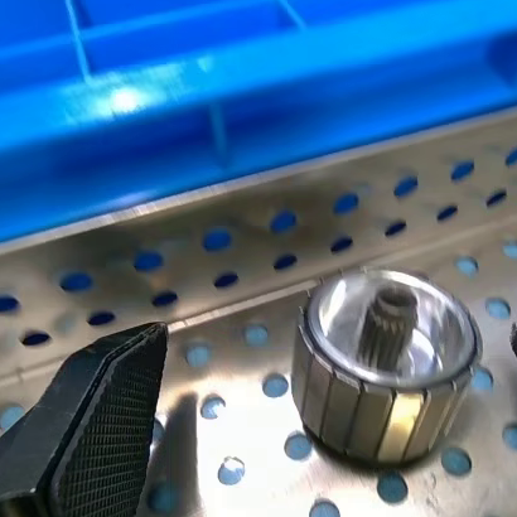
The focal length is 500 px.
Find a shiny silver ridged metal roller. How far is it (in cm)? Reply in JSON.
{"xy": [386, 356], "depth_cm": 8.9}
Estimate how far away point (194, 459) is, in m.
0.10
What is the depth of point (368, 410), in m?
0.09
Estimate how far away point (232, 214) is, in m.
0.10
